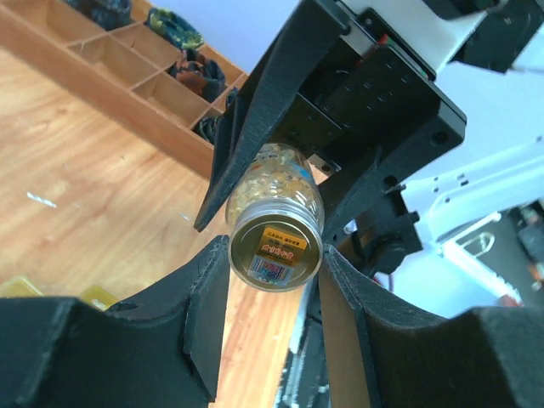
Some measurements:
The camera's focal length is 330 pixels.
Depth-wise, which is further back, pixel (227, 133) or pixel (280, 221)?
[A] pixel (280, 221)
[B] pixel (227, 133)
B
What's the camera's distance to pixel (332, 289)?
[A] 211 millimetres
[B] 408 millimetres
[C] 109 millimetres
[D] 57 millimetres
C
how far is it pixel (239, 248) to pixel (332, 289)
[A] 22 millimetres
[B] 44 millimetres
B
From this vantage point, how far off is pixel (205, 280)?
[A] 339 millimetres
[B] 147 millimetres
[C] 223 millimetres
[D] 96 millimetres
D
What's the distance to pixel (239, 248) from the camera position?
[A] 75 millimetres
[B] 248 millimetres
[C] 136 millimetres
C
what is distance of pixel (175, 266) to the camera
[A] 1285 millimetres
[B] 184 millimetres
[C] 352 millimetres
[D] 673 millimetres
C
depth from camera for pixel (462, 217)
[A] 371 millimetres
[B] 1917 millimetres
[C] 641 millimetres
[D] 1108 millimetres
A
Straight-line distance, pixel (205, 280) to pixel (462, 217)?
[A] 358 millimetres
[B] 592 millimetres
A
